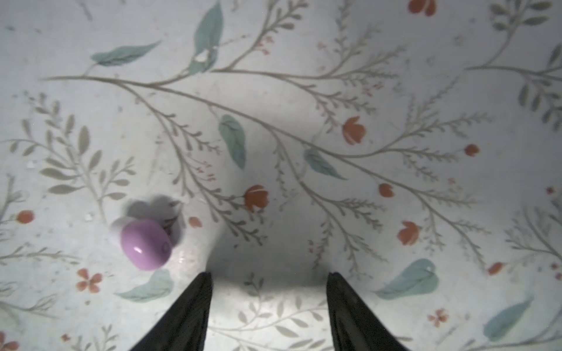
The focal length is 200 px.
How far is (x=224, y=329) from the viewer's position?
0.100 metres

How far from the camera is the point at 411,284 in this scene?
101 millimetres

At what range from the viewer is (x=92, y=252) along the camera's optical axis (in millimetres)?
92

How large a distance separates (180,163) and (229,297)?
65mm

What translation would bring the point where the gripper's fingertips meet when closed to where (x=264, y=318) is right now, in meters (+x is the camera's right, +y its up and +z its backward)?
(-0.005, -0.018, -0.005)

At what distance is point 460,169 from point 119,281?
17.0cm

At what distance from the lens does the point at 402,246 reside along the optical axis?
3.84 inches

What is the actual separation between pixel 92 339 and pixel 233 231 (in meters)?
0.088

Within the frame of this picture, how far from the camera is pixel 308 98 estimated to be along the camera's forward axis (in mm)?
86

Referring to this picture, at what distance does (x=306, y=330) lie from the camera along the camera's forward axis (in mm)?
102

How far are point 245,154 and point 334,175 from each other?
0.042 metres

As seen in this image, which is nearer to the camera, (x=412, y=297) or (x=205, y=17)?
(x=205, y=17)

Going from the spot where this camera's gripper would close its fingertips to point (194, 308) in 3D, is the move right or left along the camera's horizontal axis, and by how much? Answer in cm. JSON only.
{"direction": "left", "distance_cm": 3.0}

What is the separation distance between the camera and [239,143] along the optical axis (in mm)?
88

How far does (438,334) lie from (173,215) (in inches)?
5.87

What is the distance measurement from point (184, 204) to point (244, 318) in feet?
0.201

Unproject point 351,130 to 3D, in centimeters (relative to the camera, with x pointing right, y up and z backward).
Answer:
(3.6, 1.8, -8.9)

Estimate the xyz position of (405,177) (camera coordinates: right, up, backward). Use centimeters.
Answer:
(6.3, -0.2, -9.3)

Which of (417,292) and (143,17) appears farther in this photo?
(417,292)

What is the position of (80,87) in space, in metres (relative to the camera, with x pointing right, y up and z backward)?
(-0.080, 0.033, -0.082)

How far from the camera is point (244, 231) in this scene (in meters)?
0.093

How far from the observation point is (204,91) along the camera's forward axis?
8.4cm

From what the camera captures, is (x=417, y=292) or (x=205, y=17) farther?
(x=417, y=292)

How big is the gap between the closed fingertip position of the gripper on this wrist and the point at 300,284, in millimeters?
14

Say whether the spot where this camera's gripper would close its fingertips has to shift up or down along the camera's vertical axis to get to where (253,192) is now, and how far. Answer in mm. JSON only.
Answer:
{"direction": "up", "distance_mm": 42}
